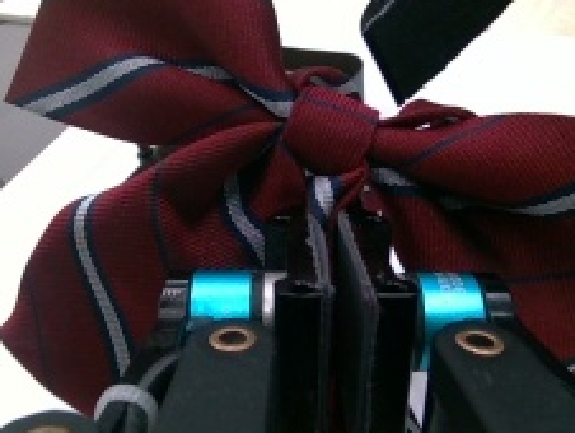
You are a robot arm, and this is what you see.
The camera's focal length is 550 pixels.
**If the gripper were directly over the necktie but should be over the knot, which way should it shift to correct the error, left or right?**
Left.

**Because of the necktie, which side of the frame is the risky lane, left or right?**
Right.

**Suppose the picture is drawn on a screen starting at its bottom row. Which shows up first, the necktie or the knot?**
The necktie.

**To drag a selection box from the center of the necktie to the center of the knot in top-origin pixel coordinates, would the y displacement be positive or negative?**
Negative.

